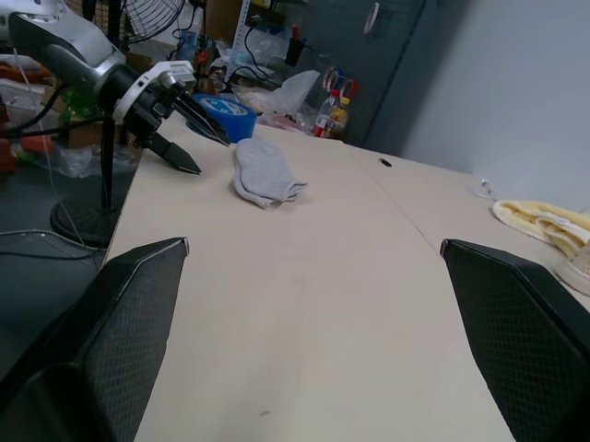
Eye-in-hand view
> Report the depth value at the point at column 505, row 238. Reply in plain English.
Roughly 60.5 centimeters.
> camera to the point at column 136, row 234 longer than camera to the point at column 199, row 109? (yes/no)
No
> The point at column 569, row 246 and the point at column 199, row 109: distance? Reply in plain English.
Around 64.2 centimeters.
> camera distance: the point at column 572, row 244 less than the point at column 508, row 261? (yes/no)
No
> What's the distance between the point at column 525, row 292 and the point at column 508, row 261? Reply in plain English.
Around 1.0 centimeters, point to point.
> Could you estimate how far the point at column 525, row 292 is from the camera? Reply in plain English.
Depth: 6.8 centimeters.
